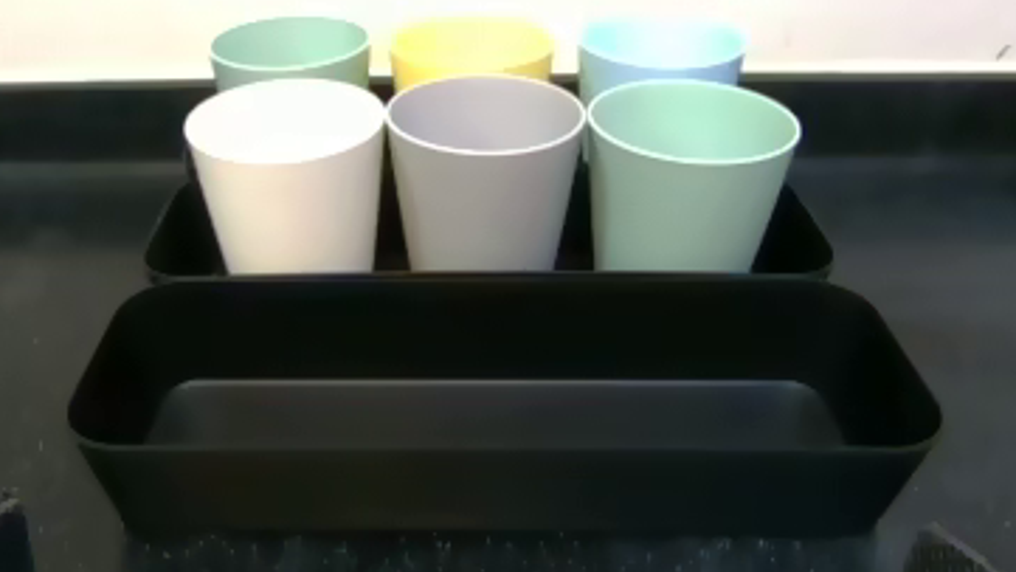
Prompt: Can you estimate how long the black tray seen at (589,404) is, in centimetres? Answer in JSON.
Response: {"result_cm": 26.8}

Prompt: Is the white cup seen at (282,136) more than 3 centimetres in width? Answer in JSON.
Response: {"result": true}

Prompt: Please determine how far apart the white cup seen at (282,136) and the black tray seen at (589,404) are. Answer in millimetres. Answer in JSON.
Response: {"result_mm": 164}

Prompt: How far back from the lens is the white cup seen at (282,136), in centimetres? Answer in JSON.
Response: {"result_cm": 37.7}

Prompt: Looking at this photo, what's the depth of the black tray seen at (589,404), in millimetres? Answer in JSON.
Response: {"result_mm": 340}

